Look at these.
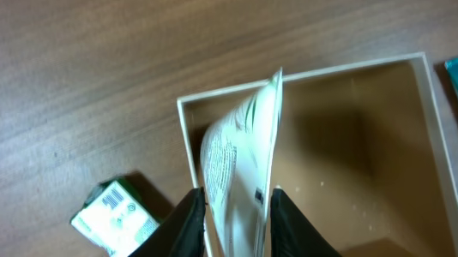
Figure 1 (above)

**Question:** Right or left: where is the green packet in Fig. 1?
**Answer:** left

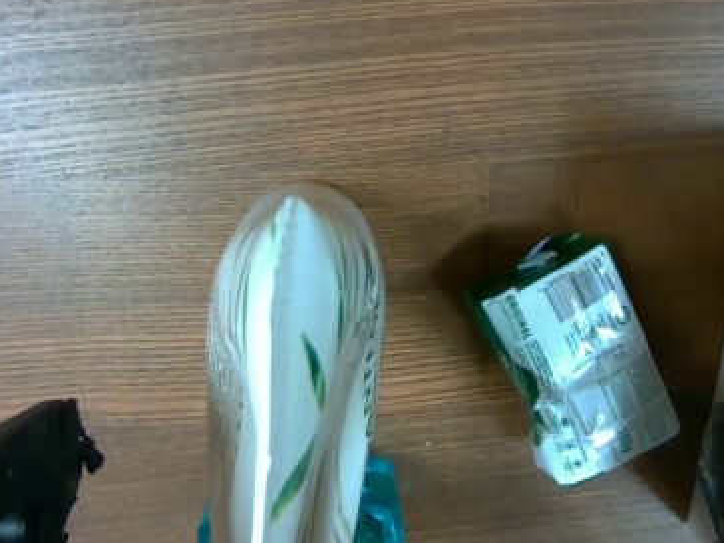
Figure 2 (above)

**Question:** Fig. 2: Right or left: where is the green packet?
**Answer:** right

